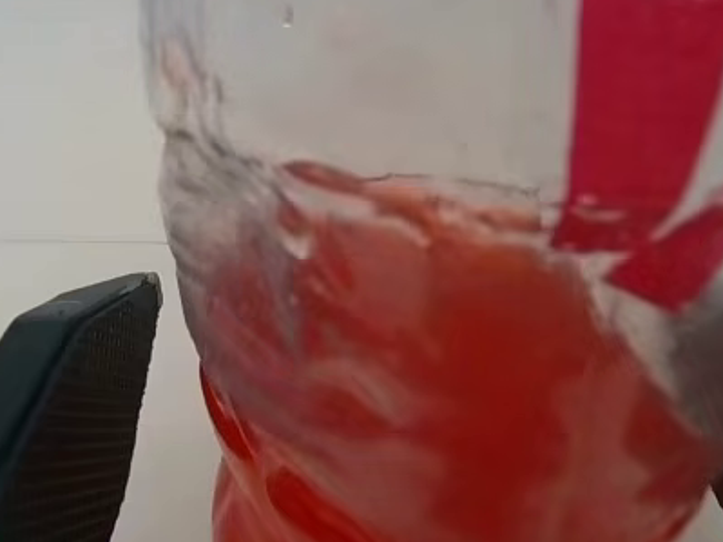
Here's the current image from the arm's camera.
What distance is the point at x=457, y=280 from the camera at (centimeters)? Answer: 13.6 centimeters or so.
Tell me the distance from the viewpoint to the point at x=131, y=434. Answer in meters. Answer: Depth: 0.088 meters.
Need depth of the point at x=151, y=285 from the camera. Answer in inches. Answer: Roughly 3.8 inches.
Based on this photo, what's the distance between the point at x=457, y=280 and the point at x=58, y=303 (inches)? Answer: Approximately 3.0 inches.
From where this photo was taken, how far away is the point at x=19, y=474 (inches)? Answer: It's 2.4 inches away.
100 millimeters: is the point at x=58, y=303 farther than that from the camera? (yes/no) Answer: no
